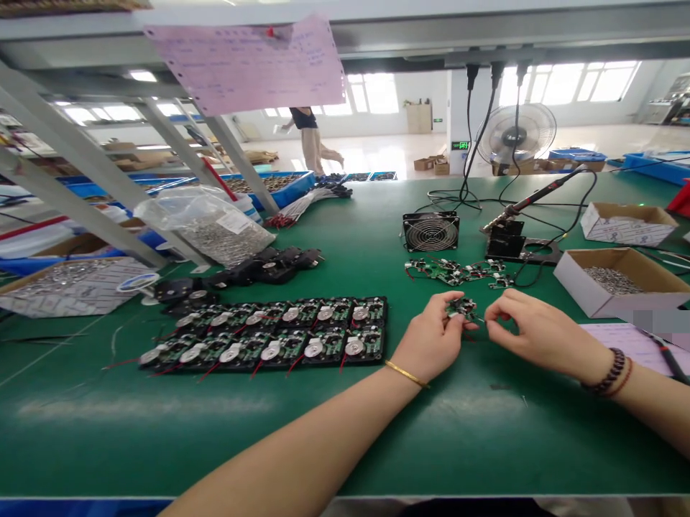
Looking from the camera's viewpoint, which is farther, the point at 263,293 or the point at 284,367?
the point at 263,293

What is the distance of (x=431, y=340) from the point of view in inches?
9.35

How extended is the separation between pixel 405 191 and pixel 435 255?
134.51 inches

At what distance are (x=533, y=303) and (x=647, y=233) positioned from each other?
0.463 m

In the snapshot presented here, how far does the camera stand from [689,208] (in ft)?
1.159

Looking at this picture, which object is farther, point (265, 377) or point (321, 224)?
point (321, 224)

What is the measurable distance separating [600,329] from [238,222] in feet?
2.449

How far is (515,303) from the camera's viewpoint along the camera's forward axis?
221 mm

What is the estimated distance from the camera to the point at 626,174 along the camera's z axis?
26.69 inches

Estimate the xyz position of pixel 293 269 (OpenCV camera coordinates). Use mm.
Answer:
(-98, 30, 552)

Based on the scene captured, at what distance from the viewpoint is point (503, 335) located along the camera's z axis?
218 millimetres

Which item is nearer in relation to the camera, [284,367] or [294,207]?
[284,367]

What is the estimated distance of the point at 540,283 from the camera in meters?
0.339

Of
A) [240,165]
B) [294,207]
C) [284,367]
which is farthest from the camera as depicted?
[294,207]

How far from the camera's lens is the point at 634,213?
0.363 meters

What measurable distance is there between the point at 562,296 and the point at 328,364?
0.397 metres

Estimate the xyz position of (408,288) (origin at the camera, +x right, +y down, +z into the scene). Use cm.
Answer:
(12.0, 7.9, 43.4)

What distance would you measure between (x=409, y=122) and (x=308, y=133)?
561.3 centimetres

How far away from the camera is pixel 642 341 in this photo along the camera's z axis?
212 millimetres

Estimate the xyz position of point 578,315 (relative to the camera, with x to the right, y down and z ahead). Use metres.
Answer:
(0.367, 0.126, 0.277)

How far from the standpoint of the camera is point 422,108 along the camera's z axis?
20.725ft

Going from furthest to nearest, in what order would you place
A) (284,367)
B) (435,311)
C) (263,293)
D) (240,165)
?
1. (240,165)
2. (263,293)
3. (284,367)
4. (435,311)

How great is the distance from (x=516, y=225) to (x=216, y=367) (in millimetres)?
599
